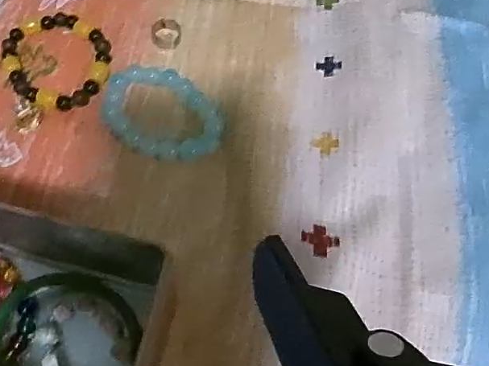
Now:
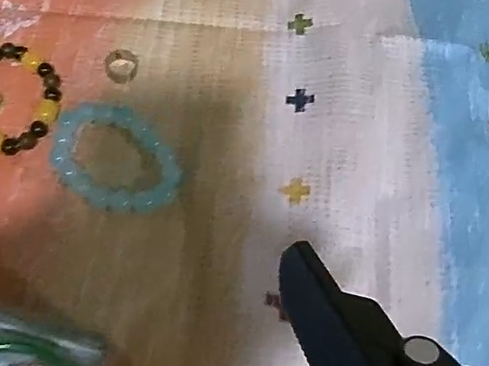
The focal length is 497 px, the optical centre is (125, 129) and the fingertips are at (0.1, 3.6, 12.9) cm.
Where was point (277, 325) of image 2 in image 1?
[313, 259]
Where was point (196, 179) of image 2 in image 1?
[236, 132]
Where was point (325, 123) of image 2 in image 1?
[352, 86]
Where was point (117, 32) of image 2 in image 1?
[161, 5]
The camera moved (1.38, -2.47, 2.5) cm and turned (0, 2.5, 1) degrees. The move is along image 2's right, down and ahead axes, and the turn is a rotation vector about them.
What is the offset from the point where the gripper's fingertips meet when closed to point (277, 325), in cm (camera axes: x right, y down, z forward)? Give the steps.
Match in image 1: (313, 259)
Lens distortion: too large to triangulate
Depth ≈ 19.9 cm
Right of the camera ≈ 6.7 cm
Down from the camera ≈ 8.6 cm
Offset = (right, down, depth) - fingertips = (6.7, 8.6, 19.9) - (0.1, 3.6, 12.9) = (6.6, 5.0, 7.0) cm
Between the fingers? no
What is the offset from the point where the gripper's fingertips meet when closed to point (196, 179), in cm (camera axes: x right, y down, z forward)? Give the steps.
Match in image 1: (236, 132)
Lens distortion: small
Without the rotation = (236, 132) rotated by (0, -2.5, -1) degrees = (213, 130)
Parallax in y = 130 - 179 = -49 px
Pixels from centre = 130 - 129 = 1 px
Depth = (focal length * move down - pixels from centre * move ahead) / parallax = (497 * (-2.47) - 1 * 2.5) / (-49) = (-1227.59 - 2.5) / (-49) = -1230.09 / (-49) = 25.1 cm
Right of the camera = (x - centre x) * depth / focal length = (196 - 125) * 25.1 / 497 = 3.6 cm
Down from the camera = (y - centre y) * depth / focal length = (179 - 129) * 25.1 / 497 = 2.5 cm
Offset = (right, down, depth) - fingertips = (3.6, 2.5, 25.1) - (0.1, 3.6, 12.9) = (3.5, -1.1, 12.2) cm
Between the fingers? no
